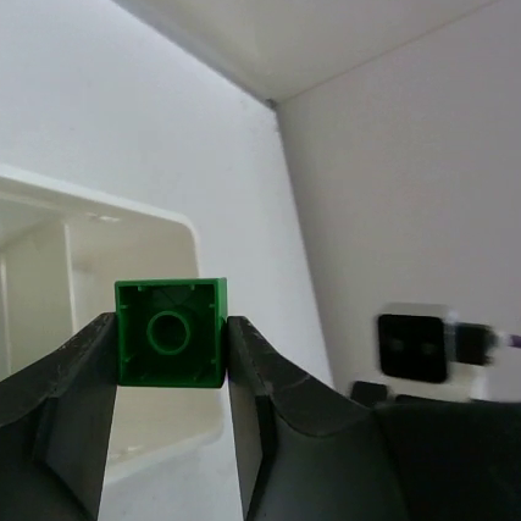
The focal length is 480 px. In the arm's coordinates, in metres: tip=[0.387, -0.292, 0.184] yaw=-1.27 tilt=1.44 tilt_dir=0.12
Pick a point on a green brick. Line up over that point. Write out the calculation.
Green brick: at (172, 336)
Spot straight below the gripper: (180, 326)
Offset right in the picture: about -0.006 m
Offset up in the picture: about -0.006 m
Picture right, in the arm's axes = (cos(yaw), sin(yaw)) = (cos(-1.27), sin(-1.27)) = (0.296, -0.955)
Picture up, in the arm's axes = (-sin(yaw), cos(yaw)) = (0.955, 0.296)
Move = offset right * picture right + offset up * picture up = -0.006 * (0.296, -0.955) + (-0.006) * (0.955, 0.296) = (-0.008, 0.004) m
Goal = tip + move = (0.387, -0.292) + (-0.008, 0.004) = (0.379, -0.288) m
Length of the move = sqrt((-0.008)^2 + 0.004^2) = 0.009 m
Lined up to begin with (within 0.02 m)? 0.009 < 0.02, so yes
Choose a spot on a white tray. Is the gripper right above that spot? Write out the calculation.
White tray: at (137, 219)
Spot straight below the gripper: (180, 326)
Offset right in the picture: about 0.062 m, after correcting for the viewing angle (in raw pixels, the point is left of the landing spot)
Offset up in the picture: about 0.105 m
Picture right, in the arm's axes = (cos(yaw), sin(yaw)) = (cos(-1.27), sin(-1.27)) = (0.296, -0.955)
Picture up, in the arm's axes = (-sin(yaw), cos(yaw)) = (0.955, 0.296)
Move = offset right * picture right + offset up * picture up = 0.062 * (0.296, -0.955) + 0.105 * (0.955, 0.296) = (0.119, -0.028) m
Goal = tip + move = (0.387, -0.292) + (0.119, -0.028) = (0.506, -0.320) m
Length of the move = sqrt(0.119^2 + (-0.028)^2) = 0.122 m
Lined up (within 0.02 m)? 0.122 >= 0.02, so no
